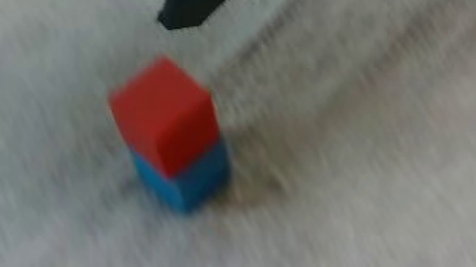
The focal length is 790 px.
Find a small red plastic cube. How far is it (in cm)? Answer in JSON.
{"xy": [162, 110], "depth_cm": 38.3}
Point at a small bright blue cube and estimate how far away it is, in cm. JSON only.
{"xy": [186, 190], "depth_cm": 43.0}
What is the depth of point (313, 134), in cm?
47.2
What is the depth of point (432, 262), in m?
0.42
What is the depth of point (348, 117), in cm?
47.6
